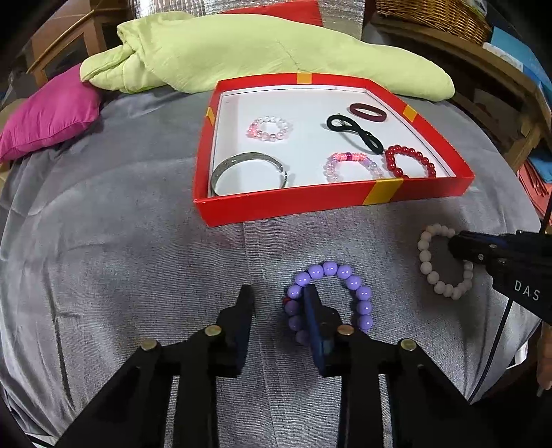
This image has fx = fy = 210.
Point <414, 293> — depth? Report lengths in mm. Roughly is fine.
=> about 120 millimetres
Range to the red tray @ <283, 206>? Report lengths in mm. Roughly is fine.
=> about 145 millimetres
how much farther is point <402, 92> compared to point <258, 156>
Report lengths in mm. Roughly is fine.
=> about 132 millimetres
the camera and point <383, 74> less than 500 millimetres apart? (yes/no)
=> yes
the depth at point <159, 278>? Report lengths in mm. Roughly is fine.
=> about 132 millimetres
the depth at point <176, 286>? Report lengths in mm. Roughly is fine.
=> about 129 millimetres
